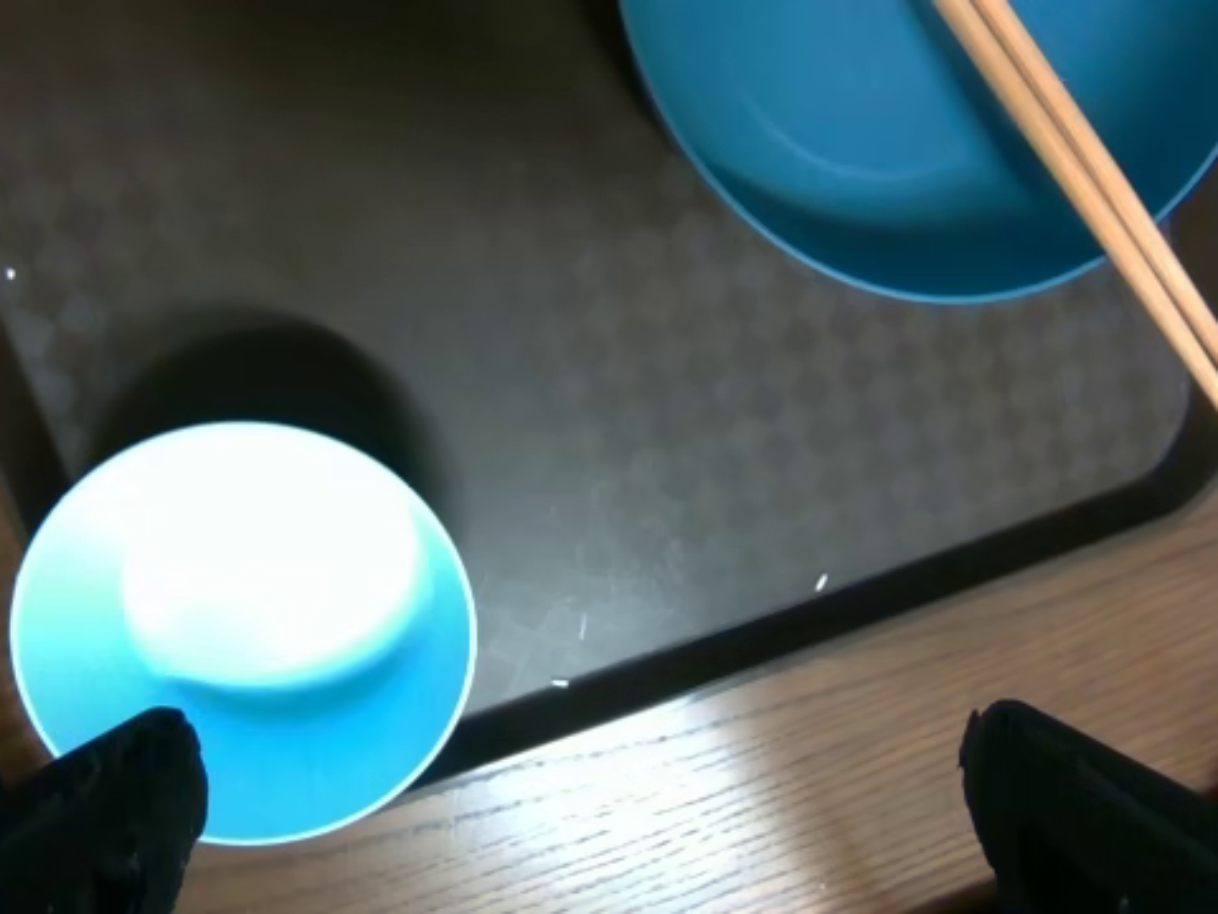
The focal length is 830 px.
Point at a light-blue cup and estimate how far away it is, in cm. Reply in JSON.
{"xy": [242, 592], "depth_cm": 26.0}
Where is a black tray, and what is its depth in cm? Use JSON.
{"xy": [353, 199], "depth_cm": 24.9}
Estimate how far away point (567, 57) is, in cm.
25.1
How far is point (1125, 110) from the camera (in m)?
0.261
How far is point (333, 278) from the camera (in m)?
0.251
